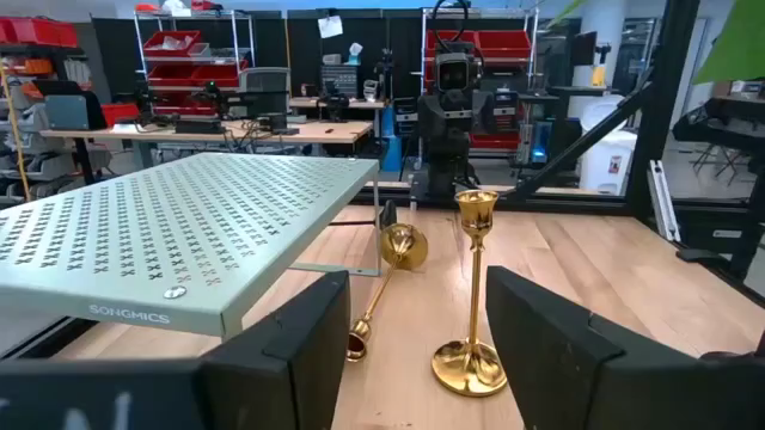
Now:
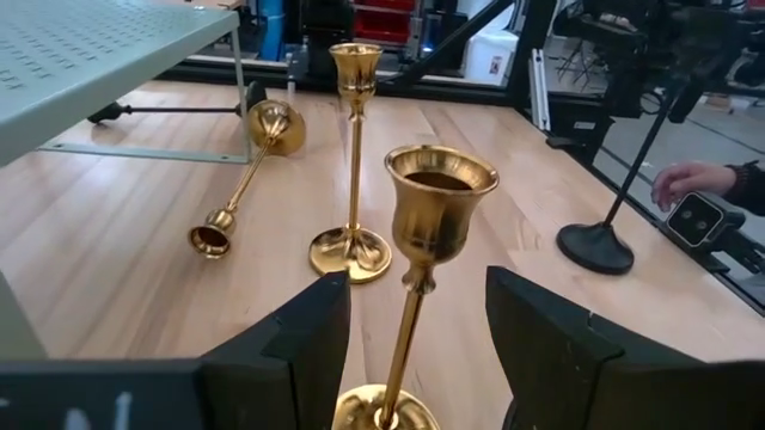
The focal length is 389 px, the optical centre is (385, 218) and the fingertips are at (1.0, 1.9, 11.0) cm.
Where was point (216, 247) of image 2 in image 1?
[355, 352]
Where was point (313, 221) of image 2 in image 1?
[436, 332]
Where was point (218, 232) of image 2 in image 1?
[357, 339]
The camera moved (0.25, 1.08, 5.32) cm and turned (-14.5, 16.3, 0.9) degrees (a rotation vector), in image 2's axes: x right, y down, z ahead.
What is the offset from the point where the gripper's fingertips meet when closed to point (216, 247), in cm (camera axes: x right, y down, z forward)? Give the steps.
Match in image 1: (355, 352)
Lens distortion: small
With the camera's turn undone = (355, 352) rotated by (14.5, -16.3, -0.9) degrees = (244, 254)
Disparity in x = 244 - 216 = 28 px
Pixels from centre = 244 - 385 = -141 px
Depth = (focal length · move right - pixels from centre · move ahead) / disparity = (389 · 0.25 - (-141) · 5.32) / 28 = (97.25 - (-750.12)) / 28 = 847.37 / 28 = 30.3 cm
Right of the camera = (x - centre x) · depth / focal length = (216 - 385) · 30.3 / 389 = -13.2 cm
Down from the camera = (y - centre y) · depth / focal length = (247 - 218) · 30.3 / 389 = 2.3 cm
Offset = (right, down, depth) - fingertips = (-13.2, 2.3, 30.3) - (1.0, 1.9, 11.0) = (-14.2, 0.4, 19.3) cm
If I closed now, would that point be between the fingertips? no
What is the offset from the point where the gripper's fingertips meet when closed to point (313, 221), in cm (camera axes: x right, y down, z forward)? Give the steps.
Match in image 1: (436, 332)
Lens distortion: small, but the point shifts too little to triangulate reliably
Depth ≈ 35.5 cm
Right of the camera = (x - centre x) · depth / focal length = (313 - 385) · 35.5 / 389 = -6.6 cm
Down from the camera = (y - centre y) · depth / focal length = (221 - 218) · 35.5 / 389 = 0.3 cm
Offset = (right, down, depth) - fingertips = (-6.6, 0.3, 35.5) - (1.0, 1.9, 11.0) = (-7.6, -1.6, 24.5) cm
If I closed now, would that point be between the fingertips? no
